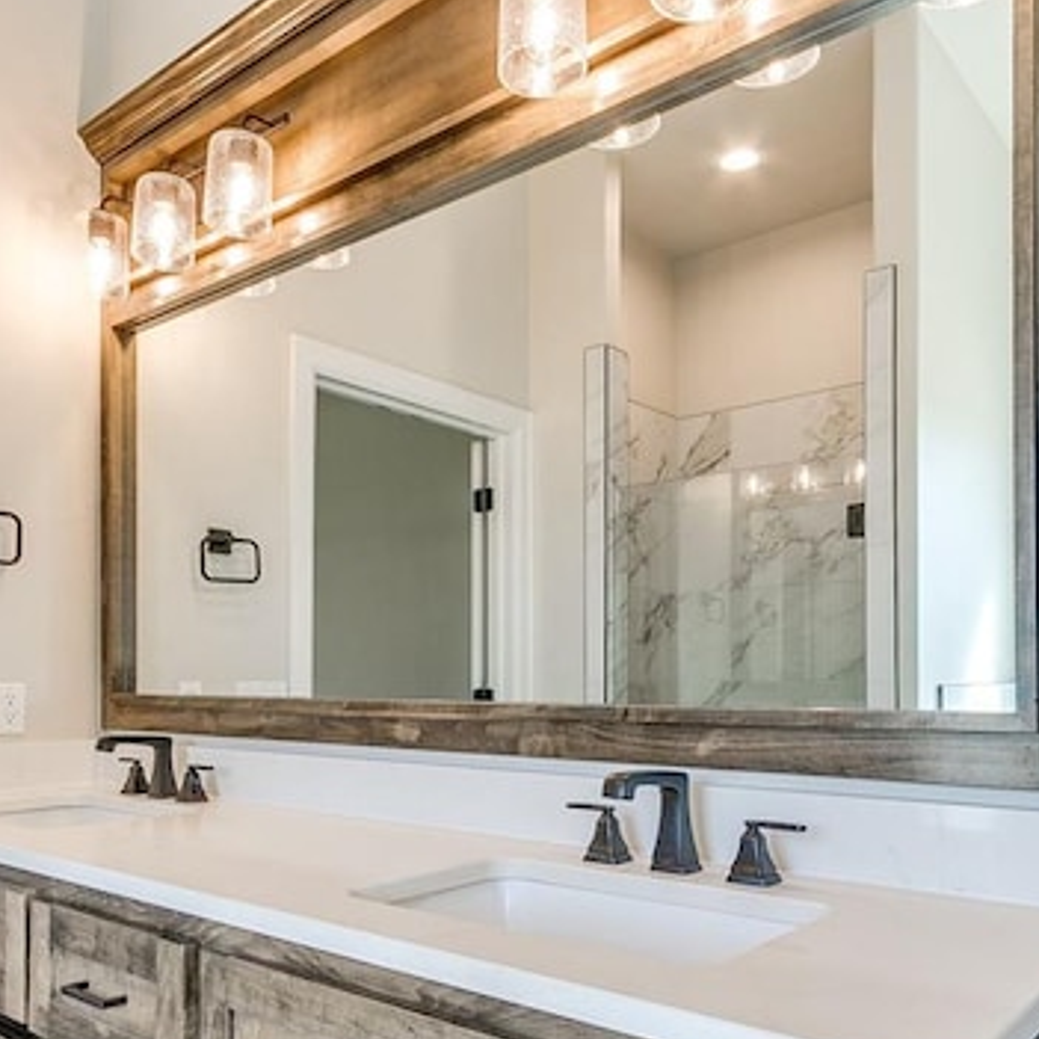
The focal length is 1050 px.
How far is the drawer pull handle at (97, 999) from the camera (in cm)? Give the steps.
Opposite edges: (62, 985), (126, 1006)
Real size ≈ 8.9 cm
Size in the image = sqrt((126 - 62)^2 + (1006 - 985)^2) = 67 px
Depth = focal length * real size / size in the image = 1050 * 8.9 / 67 = 139.5 cm
